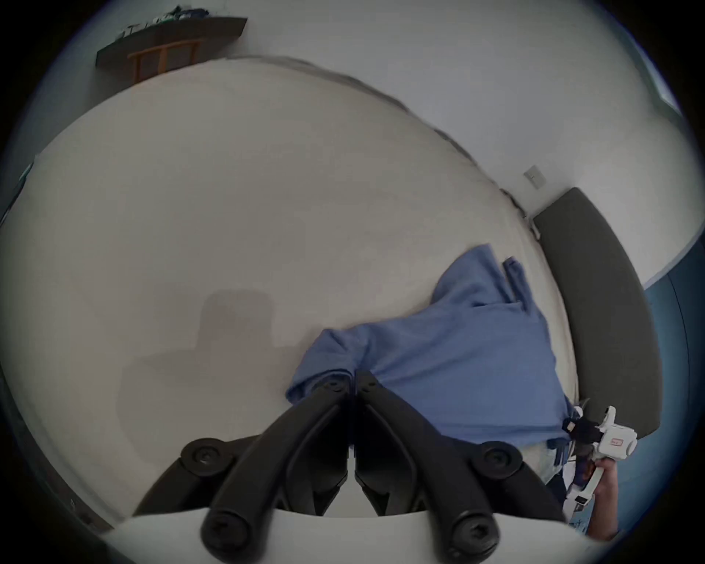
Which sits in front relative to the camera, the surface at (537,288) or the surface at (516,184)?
the surface at (537,288)
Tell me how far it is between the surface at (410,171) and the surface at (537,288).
56.6 cm
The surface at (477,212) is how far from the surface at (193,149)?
59.9 cm
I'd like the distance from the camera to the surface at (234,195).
18.3 cm
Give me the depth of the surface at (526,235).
75.2 cm
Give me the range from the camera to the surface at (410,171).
37.1 cm
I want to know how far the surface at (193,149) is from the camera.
18.0 cm
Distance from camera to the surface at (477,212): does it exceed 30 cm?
yes
